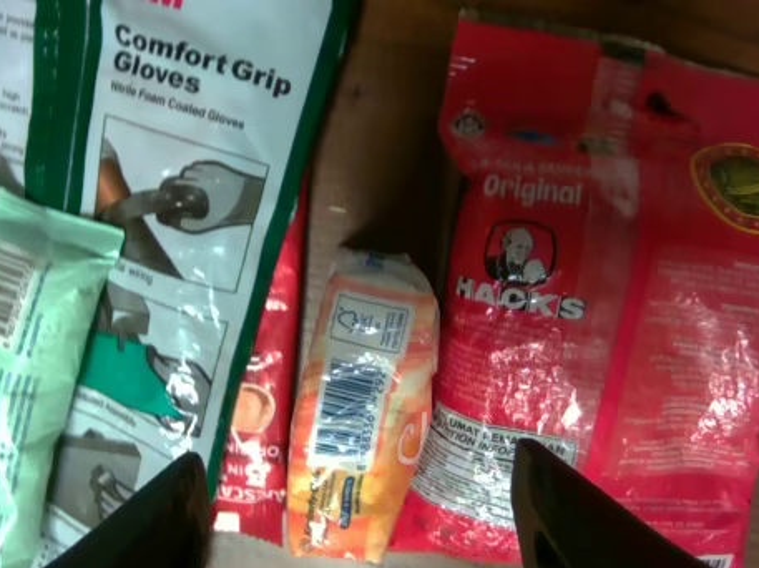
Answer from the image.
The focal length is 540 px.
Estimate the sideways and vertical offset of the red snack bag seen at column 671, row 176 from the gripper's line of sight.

Move 0.081 metres right and 0.043 metres up.

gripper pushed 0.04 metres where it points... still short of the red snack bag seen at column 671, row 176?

yes

